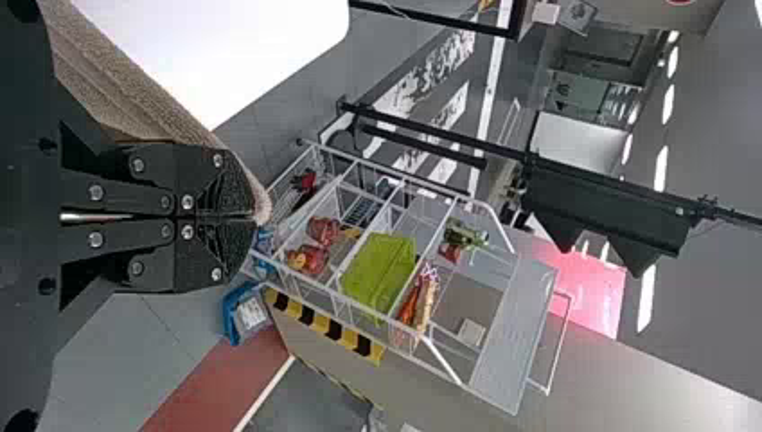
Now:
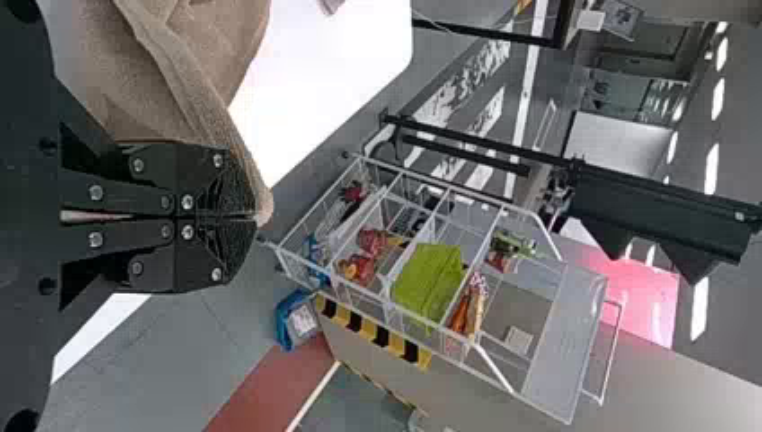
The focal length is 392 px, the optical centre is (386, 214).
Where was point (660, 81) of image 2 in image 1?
[618, 86]
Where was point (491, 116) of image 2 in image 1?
[455, 111]
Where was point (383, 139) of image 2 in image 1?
[341, 127]
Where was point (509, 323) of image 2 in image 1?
[463, 315]
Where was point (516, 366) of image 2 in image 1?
[466, 358]
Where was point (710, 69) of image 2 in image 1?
[662, 76]
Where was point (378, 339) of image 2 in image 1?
[330, 332]
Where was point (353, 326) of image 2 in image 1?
[305, 319]
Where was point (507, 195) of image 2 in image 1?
[470, 190]
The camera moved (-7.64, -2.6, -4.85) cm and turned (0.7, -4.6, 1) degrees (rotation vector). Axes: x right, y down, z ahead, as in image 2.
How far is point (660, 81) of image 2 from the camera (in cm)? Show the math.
In image 1: (618, 86)
Lens distortion: small
Corrected for the turn = (618, 86) rotated by (-0.7, 4.6, -1) degrees = (659, 80)
Disparity in x = 659 − 660 = -1 px, too small to triangulate
Estimated depth ≈ 966.6 cm
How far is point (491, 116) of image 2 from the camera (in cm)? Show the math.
In image 1: (455, 111)
Lens distortion: small
Corrected for the turn = (455, 111) rotated by (-0.7, 4.6, -1) degrees = (486, 113)
Disparity in x = 486 − 491 = -5 px, too small to triangulate
Estimated depth ≈ 427.6 cm
